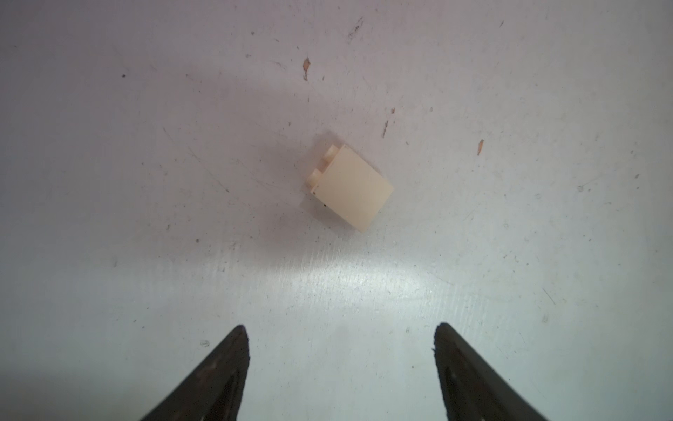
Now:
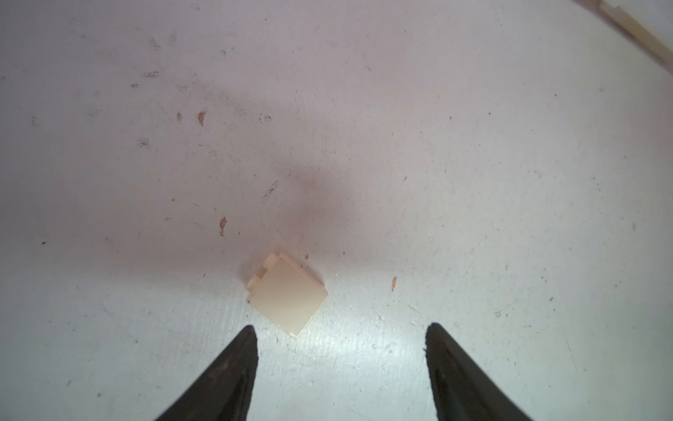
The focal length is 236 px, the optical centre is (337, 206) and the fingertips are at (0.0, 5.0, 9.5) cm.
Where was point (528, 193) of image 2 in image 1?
[633, 52]
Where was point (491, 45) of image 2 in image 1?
out of view
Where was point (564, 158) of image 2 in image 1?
out of view
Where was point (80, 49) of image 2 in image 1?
out of view
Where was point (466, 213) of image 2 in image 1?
[563, 71]
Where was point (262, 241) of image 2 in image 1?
[347, 89]
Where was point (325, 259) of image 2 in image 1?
[412, 115]
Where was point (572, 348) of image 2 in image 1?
[648, 229]
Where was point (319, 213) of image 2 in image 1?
[407, 61]
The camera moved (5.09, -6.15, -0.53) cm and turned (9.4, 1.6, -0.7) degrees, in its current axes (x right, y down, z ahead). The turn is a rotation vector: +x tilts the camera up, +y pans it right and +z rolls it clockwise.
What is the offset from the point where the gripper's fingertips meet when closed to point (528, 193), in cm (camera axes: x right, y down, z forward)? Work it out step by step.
Match in image 1: (633, 52)
Lens distortion: small, but non-square pixels can throw off triangulation
Depth by eye ≈ 19.4 cm
Right of the camera = (x − centre x) × depth ÷ focal length = (528 − 337) × 19.4 ÷ 236 = 15.7 cm
Down from the camera = (y − centre y) × depth ÷ focal length = (193 − 206) × 19.4 ÷ 236 = -1.1 cm
From the fingertips = (right, down, depth) − fingertips = (15.7, -1.1, 19.4) − (0.0, 5.0, 9.5) = (15.7, -6.1, 9.9) cm
Between the fingers? no
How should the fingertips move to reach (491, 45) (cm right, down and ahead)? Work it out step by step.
Match in image 1: out of view, so can't triangulate
Depth by eye ≈ 18.7 cm
Right of the camera ≈ 12.2 cm
Down from the camera ≈ -12.0 cm
From the fingertips = (right, down, depth) − fingertips = (12.2, -12.0, 18.7) − (0.0, 5.0, 9.5) = (12.2, -17.0, 9.2) cm
Between the fingers? no
